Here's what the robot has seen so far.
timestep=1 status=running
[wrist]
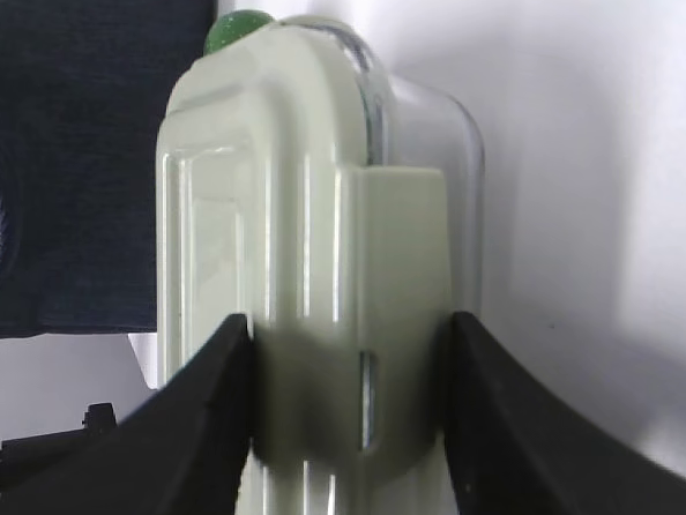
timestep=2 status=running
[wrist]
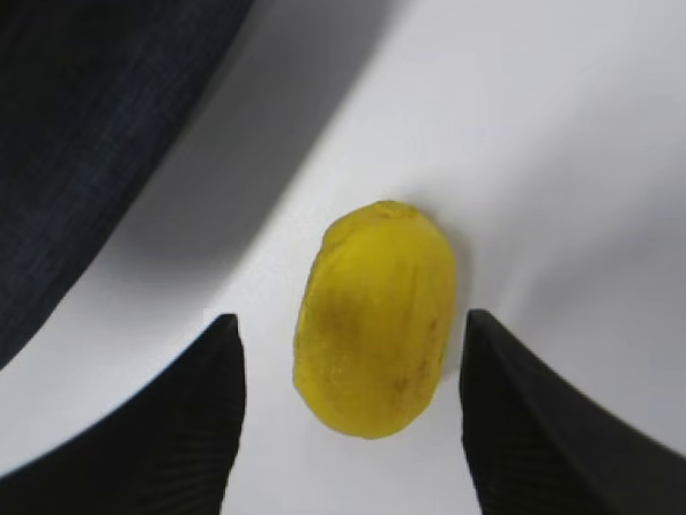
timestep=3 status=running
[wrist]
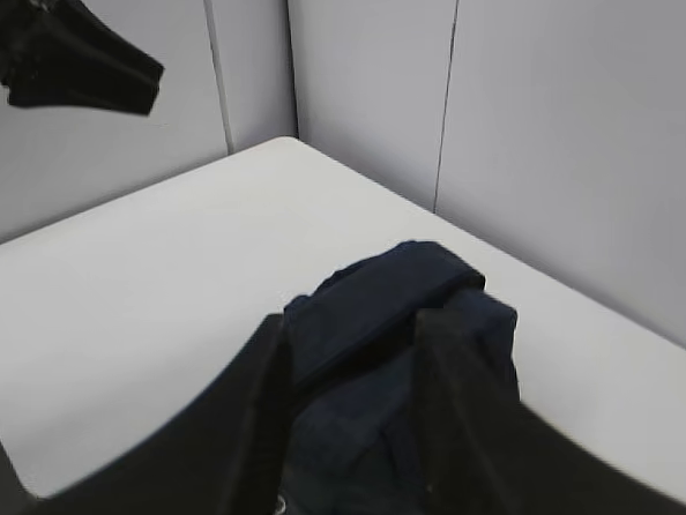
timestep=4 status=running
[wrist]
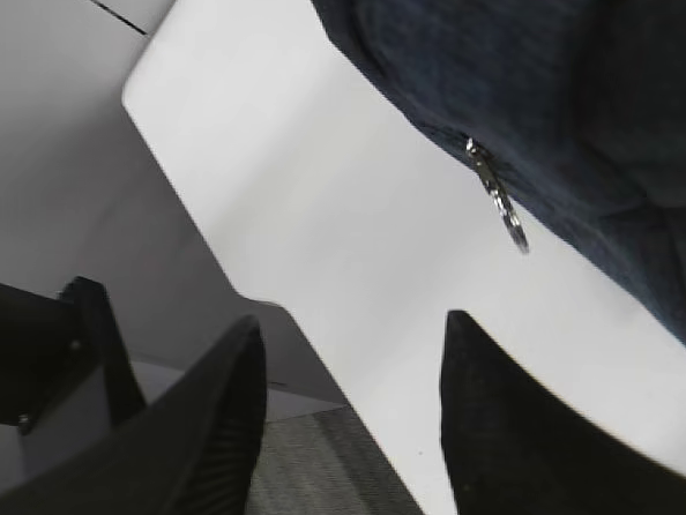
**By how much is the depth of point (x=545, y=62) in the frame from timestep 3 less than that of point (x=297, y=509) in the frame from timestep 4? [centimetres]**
75.6 centimetres

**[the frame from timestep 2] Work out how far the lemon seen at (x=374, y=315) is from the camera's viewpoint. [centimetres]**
15.3 centimetres

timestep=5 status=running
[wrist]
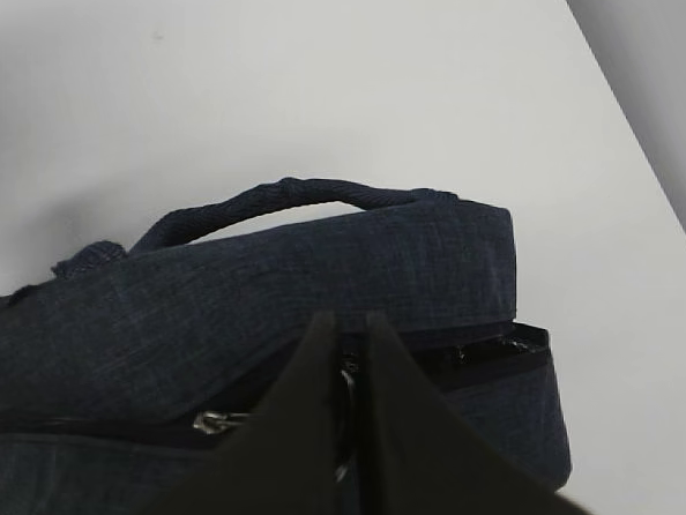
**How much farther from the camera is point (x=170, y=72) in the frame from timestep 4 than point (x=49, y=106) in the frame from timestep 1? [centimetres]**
32.8 centimetres

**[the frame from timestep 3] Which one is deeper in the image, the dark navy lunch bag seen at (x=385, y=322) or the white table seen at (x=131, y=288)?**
The white table

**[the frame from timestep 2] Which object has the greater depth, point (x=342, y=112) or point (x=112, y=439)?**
Point (x=342, y=112)

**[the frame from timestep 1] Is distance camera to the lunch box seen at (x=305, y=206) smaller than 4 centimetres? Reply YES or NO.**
NO

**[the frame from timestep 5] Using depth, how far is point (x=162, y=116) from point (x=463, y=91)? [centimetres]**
22.4 centimetres

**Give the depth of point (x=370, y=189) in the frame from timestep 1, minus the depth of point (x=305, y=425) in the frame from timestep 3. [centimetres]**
-25.7 centimetres

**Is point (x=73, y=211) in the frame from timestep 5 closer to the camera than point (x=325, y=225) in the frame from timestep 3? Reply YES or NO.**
YES

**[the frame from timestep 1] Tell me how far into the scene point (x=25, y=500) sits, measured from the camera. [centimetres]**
6.2 centimetres

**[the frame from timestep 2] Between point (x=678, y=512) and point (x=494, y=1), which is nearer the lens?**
Point (x=678, y=512)

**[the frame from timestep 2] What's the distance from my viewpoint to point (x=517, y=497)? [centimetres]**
8.5 centimetres

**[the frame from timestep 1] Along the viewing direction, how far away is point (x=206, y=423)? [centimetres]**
7.9 centimetres

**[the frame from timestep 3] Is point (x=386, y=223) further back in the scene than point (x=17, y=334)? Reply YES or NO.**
YES

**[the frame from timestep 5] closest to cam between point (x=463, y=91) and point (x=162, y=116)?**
Point (x=162, y=116)

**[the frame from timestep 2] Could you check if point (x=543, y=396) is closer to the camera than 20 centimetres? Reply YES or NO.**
YES

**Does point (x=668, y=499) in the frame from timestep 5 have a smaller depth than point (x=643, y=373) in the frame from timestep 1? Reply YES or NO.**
NO

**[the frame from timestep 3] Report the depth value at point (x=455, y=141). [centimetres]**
78.7 centimetres

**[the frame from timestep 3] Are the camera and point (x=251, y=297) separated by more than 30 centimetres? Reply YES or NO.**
YES

